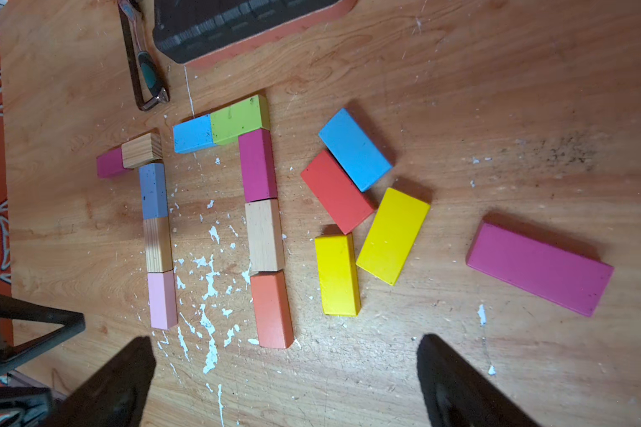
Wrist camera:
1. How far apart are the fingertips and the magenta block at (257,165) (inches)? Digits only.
7.2
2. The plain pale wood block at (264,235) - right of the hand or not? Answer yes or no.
No
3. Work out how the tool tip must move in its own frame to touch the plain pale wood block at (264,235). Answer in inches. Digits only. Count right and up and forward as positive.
-0.9, -2.4, 5.9
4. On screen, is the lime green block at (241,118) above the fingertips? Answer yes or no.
Yes
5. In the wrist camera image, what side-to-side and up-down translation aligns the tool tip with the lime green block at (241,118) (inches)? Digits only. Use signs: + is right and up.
-1.8, 1.0
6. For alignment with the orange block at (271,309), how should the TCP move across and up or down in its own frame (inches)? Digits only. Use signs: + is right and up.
-0.6, -4.6
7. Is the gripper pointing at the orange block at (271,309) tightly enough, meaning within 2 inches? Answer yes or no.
No
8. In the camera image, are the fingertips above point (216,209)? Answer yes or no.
No
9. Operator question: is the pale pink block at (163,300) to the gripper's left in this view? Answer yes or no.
Yes
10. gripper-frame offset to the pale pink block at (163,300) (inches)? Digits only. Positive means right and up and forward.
-5.7, -6.4, 6.9
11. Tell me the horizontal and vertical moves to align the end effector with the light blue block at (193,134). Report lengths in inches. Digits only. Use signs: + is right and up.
-4.0, 0.2
